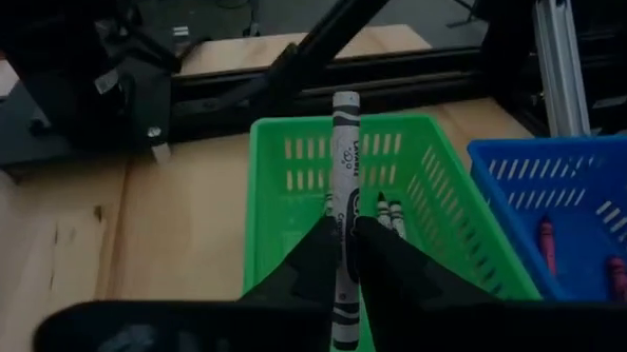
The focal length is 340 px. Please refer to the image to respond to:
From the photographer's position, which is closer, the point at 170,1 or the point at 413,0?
the point at 170,1

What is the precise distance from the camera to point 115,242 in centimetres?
20.9

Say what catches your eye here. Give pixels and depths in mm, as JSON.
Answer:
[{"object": "small blue tray", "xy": [572, 193], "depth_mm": 214}, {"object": "green tray", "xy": [297, 162], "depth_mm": 216}, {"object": "silver-grey crayon", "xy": [344, 162], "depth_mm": 100}]

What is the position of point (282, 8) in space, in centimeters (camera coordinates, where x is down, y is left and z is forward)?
(-120.6, 22.4, 245.5)

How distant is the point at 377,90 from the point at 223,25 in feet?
6.952

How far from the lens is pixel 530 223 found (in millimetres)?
213

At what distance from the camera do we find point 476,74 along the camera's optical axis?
12.49 inches

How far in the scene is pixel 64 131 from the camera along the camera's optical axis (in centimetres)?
24.4

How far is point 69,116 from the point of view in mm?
238

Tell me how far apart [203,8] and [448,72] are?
2.404 meters

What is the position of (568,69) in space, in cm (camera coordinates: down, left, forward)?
(-8.3, -19.8, 25.8)

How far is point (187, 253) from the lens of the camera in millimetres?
204

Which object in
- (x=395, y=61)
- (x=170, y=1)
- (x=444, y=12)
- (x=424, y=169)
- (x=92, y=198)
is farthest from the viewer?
(x=444, y=12)

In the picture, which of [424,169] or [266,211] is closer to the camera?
[266,211]

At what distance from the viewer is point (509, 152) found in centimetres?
19.1

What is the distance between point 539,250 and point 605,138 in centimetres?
7.6

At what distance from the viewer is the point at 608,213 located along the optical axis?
20.8 cm

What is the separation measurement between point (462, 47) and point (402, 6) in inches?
106.68
